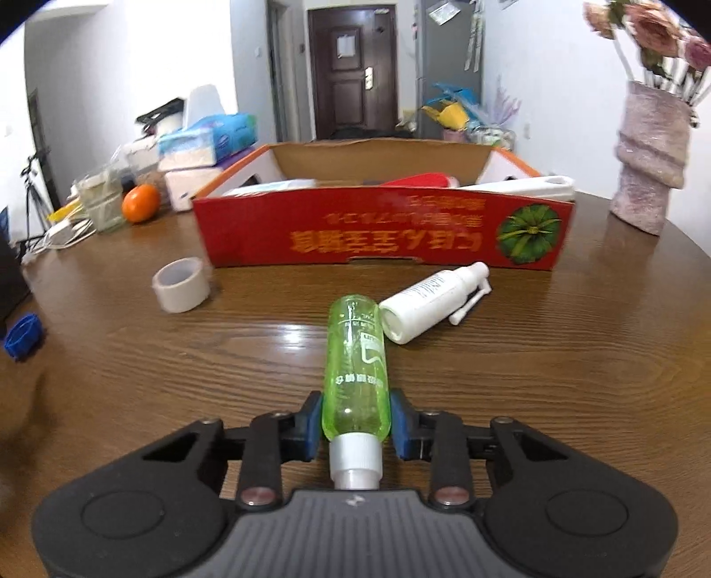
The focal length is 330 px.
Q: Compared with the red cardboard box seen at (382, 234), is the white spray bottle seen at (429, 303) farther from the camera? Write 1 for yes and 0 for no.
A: 0
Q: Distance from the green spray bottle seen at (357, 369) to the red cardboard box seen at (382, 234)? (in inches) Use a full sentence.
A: The distance of the red cardboard box seen at (382, 234) from the green spray bottle seen at (357, 369) is about 6.0 in.
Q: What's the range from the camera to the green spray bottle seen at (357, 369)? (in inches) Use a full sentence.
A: The green spray bottle seen at (357, 369) has a depth from the camera of 5.3 in.
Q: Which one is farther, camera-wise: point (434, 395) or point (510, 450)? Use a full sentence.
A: Between point (510, 450) and point (434, 395), the one that lies farther from the camera is point (434, 395).
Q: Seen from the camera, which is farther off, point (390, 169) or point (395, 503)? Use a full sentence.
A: Of the two, point (390, 169) and point (395, 503), the farther is point (390, 169).
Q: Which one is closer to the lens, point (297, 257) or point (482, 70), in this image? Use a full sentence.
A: Out of point (297, 257) and point (482, 70), closest to the camera is point (297, 257).
